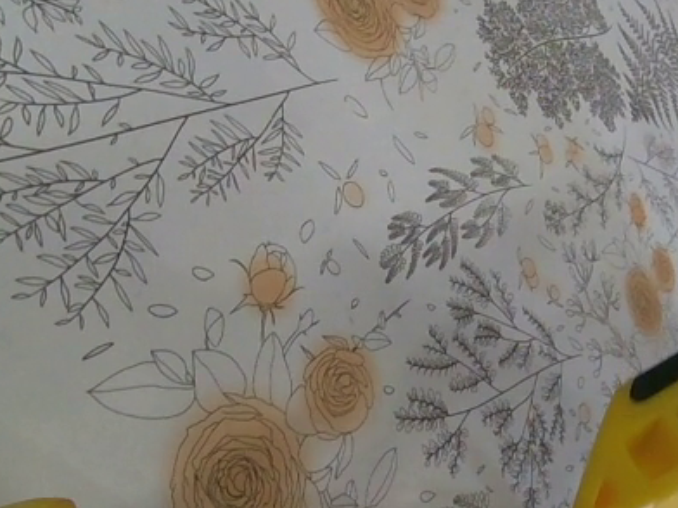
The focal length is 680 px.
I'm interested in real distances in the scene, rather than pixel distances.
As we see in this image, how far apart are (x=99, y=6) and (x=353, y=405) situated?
13.1 cm

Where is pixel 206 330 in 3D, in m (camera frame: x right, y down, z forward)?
(-0.034, 0.020, 0.180)

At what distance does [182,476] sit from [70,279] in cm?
5.4

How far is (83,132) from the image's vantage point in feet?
0.57

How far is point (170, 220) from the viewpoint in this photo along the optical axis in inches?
7.14

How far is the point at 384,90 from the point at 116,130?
10.8cm

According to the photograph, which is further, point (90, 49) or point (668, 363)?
point (90, 49)

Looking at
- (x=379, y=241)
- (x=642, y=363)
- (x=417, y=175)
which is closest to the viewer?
(x=379, y=241)

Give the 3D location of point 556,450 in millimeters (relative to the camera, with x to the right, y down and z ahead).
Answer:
(89, 80, 265)

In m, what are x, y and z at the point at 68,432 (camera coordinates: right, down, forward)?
(-0.059, 0.039, 0.152)

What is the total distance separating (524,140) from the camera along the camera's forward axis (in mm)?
310

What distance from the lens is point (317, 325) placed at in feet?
0.67

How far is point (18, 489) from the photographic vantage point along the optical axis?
14.3 centimetres

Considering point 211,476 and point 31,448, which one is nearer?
point 31,448

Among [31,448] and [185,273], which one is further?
[185,273]

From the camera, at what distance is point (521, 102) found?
0.32m

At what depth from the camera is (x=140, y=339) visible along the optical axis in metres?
0.17

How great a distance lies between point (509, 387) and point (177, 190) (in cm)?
14.7

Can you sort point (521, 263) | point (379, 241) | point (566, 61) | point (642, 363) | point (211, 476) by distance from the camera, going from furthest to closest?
point (566, 61) > point (642, 363) > point (521, 263) > point (379, 241) > point (211, 476)

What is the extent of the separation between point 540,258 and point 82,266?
19.8cm

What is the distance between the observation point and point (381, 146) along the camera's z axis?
24.3 centimetres

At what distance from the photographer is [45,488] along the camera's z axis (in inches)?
5.75

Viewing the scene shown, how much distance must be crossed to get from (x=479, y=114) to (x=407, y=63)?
1.75 inches
